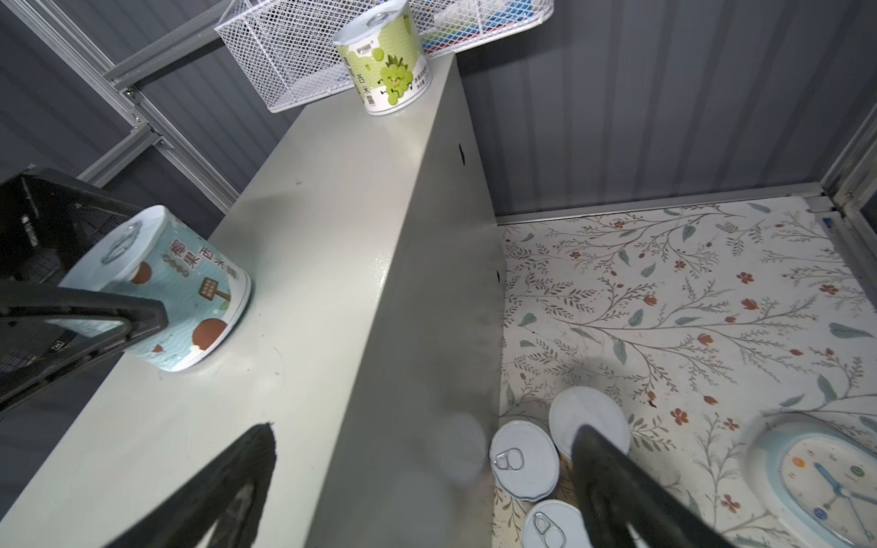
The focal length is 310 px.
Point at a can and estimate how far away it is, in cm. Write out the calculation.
Location: (379, 46)
Opposite edges: (349, 76), (420, 41)
Size in the image = √((420 − 349)² + (76 − 41)²) = 79 px
Actual size ≈ 6.9 cm
Depth = focal length × actual size / size in the image = 310 × 6.9 / 79 = 27.1 cm
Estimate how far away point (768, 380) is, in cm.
35.4
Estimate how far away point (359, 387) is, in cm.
14.6
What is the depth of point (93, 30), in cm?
56.2
